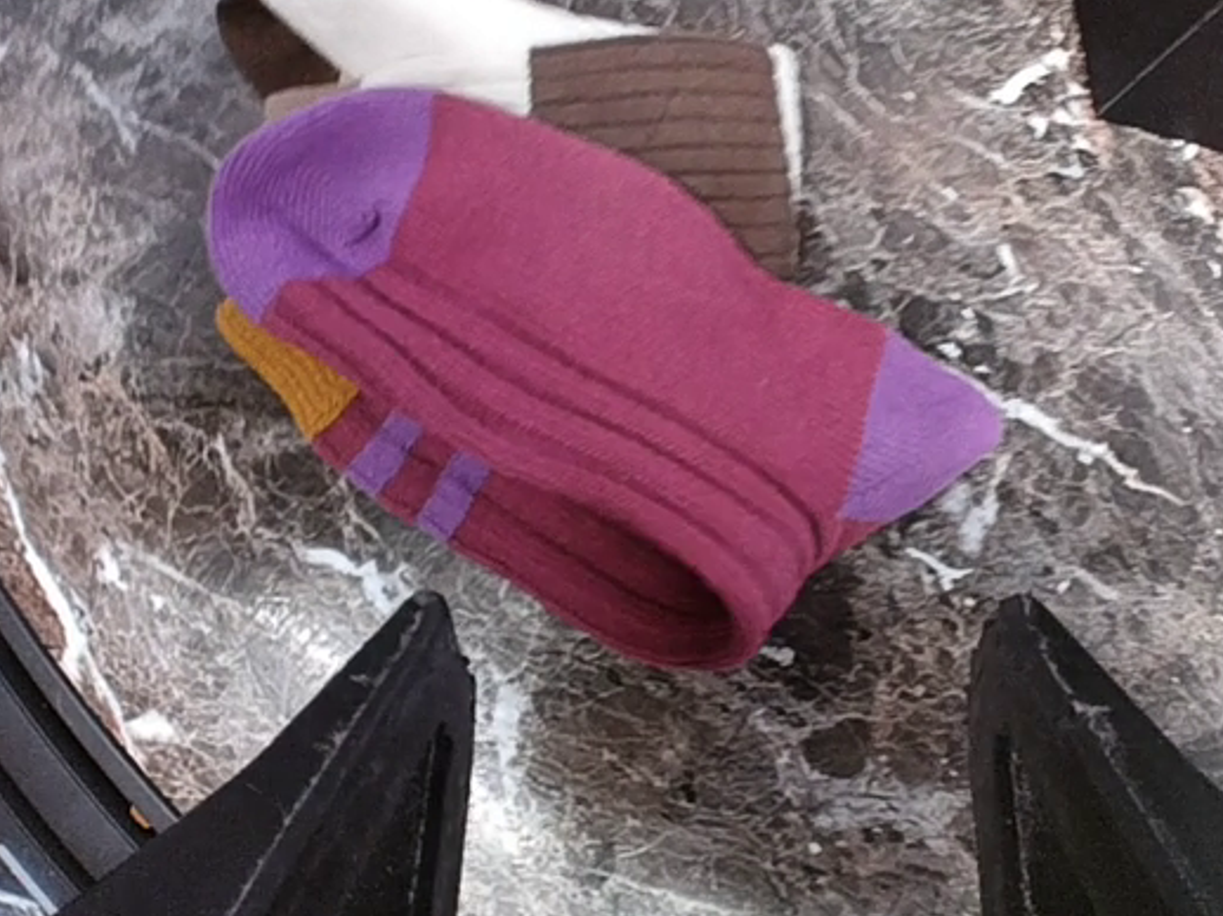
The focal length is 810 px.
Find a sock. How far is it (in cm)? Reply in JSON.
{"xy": [570, 326], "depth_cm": 16.0}
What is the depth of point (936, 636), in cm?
18.7
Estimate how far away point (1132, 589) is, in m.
0.20
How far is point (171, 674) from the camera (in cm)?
15.7
